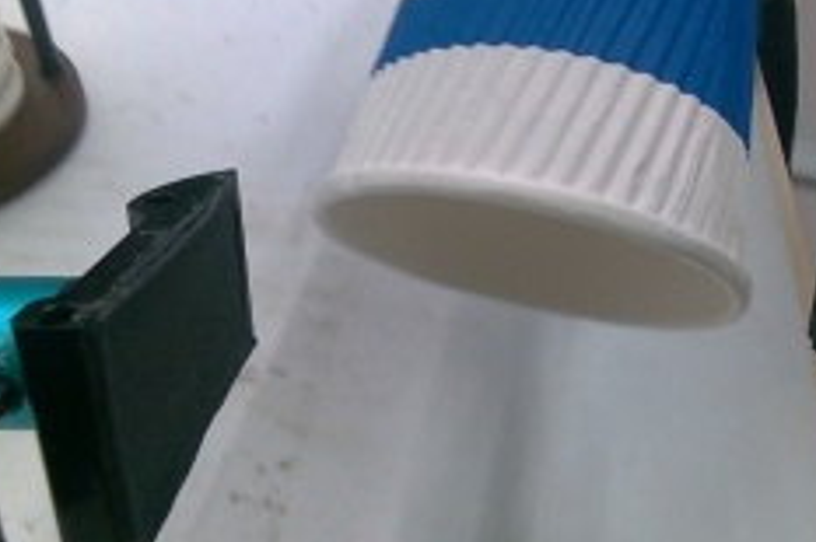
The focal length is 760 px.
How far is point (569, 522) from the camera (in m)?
0.188
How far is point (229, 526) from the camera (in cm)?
18.0
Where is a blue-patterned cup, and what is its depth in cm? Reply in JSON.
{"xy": [541, 166], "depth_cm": 9.7}
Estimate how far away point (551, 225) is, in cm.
10.1
